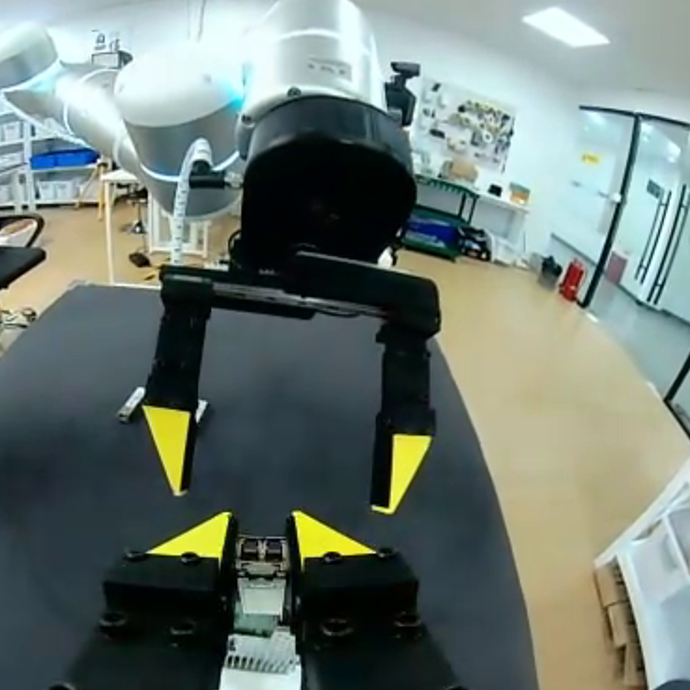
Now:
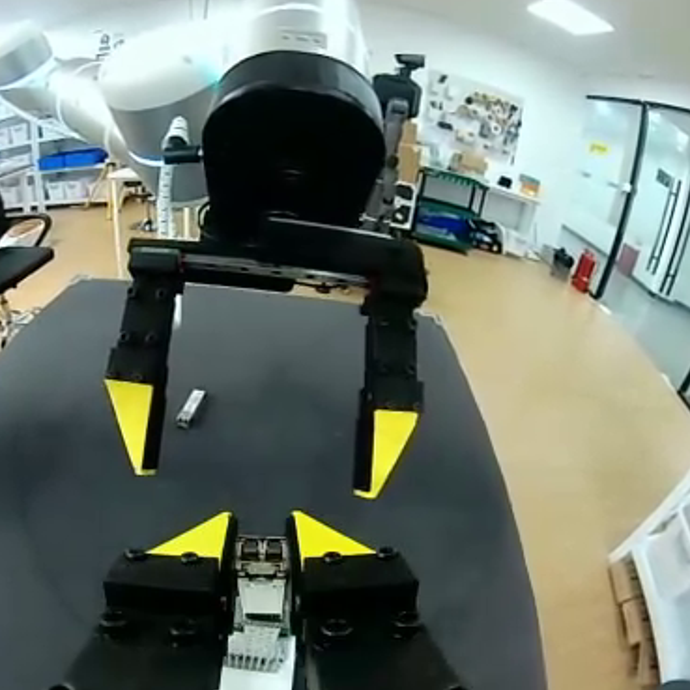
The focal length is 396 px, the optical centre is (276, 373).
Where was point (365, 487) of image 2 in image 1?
[383, 503]
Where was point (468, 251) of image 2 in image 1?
[456, 258]
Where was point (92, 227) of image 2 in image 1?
[83, 227]
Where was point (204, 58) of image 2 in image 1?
[223, 78]
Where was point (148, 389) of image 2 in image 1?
[185, 416]
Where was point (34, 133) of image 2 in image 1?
[27, 132]
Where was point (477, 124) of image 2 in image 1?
[469, 132]
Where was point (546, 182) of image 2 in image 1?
[537, 191]
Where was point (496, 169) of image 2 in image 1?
[486, 177]
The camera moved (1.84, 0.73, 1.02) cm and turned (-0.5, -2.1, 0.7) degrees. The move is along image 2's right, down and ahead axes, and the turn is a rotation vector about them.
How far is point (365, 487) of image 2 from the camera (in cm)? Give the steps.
In image 1: (383, 503)
Lens distortion: too large to triangulate
Estimated depth ≈ 15.1 cm
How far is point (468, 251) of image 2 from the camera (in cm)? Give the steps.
In image 1: (456, 258)
Lens distortion: too large to triangulate
Estimated depth ≈ 328.0 cm
